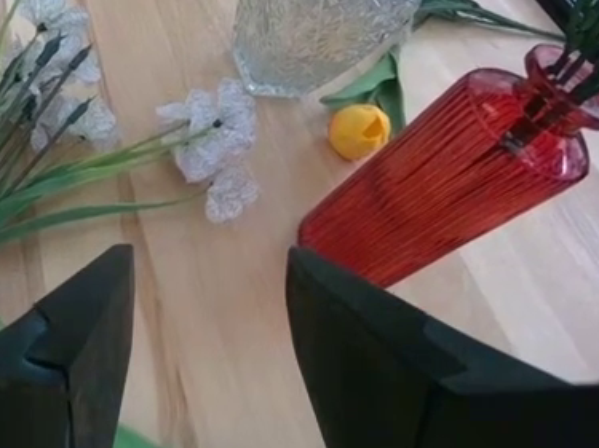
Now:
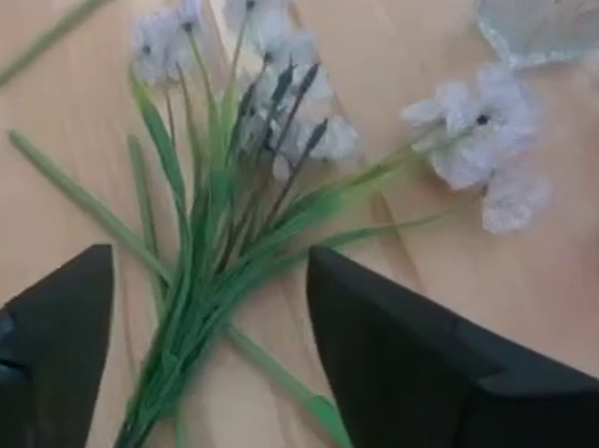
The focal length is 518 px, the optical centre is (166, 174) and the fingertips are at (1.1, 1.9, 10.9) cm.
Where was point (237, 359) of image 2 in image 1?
out of view
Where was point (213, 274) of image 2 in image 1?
out of view
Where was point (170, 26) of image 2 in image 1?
out of view
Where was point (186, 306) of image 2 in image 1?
out of view
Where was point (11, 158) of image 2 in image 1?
out of view
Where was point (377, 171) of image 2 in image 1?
[128, 155]
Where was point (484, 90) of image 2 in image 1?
[222, 99]
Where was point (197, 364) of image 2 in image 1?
out of view
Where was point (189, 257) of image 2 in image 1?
out of view
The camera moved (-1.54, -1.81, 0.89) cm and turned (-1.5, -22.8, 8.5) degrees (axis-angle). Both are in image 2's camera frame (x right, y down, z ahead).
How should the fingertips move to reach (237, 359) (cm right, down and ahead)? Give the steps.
Match in image 1: out of view, so can't triangulate
Estimated depth ≈ 19.4 cm
Right of the camera = (x − centre x) × depth / focal length = (237 − 166) × 19.4 / 518 = 2.7 cm
Down from the camera = (y − centre y) × depth / focal length = (359 − 174) × 19.4 / 518 = 6.9 cm
From the fingertips = (right, down, depth) − fingertips = (2.7, 6.9, 19.4) − (1.1, 1.9, 10.9) = (1.6, 5.0, 8.5) cm
Is that point where the fingertips would close? no
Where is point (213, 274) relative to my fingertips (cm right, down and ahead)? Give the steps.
Match in image 1: out of view, so can't triangulate
Estimated depth ≈ 19.3 cm
Right of the camera = (x − centre x) × depth / focal length = (213 − 166) × 19.3 / 518 = 1.8 cm
Down from the camera = (y − centre y) × depth / focal length = (274 − 174) × 19.3 / 518 = 3.7 cm
From the fingertips = (right, down, depth) − fingertips = (1.8, 3.7, 19.3) − (1.1, 1.9, 10.9) = (0.7, 1.8, 8.4) cm
Is that point where the fingertips would close? no
